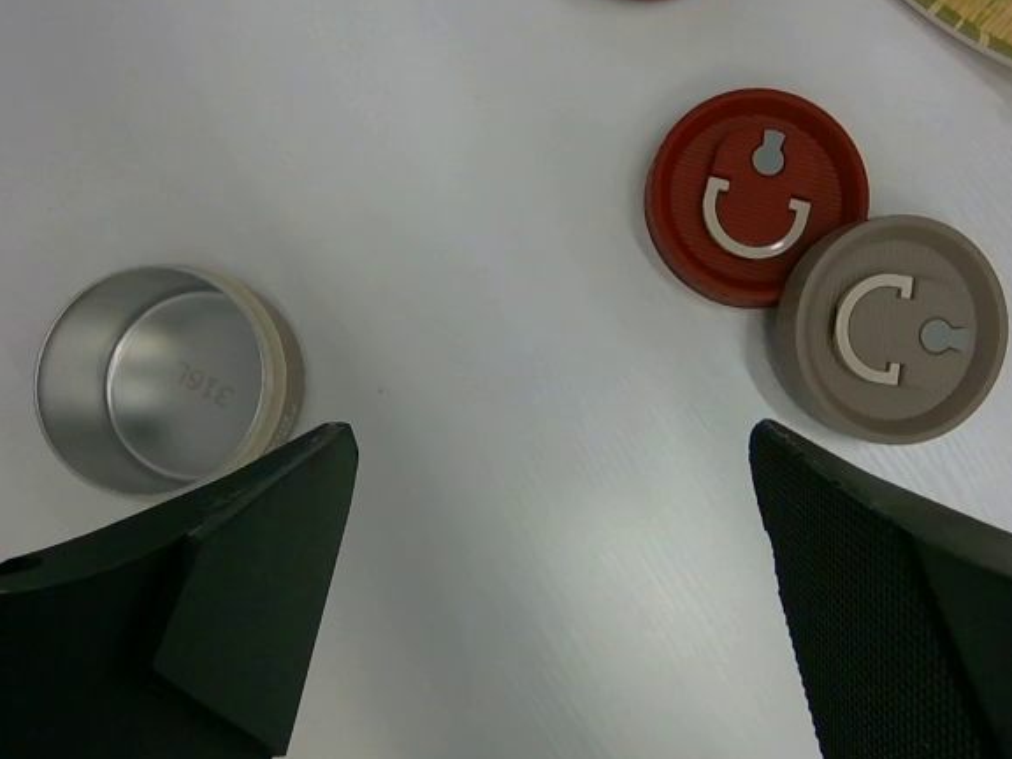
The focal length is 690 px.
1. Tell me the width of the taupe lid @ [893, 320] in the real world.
11.8 cm
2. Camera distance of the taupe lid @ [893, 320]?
34.0 cm
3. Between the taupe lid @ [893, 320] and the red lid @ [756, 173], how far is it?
10.2 cm
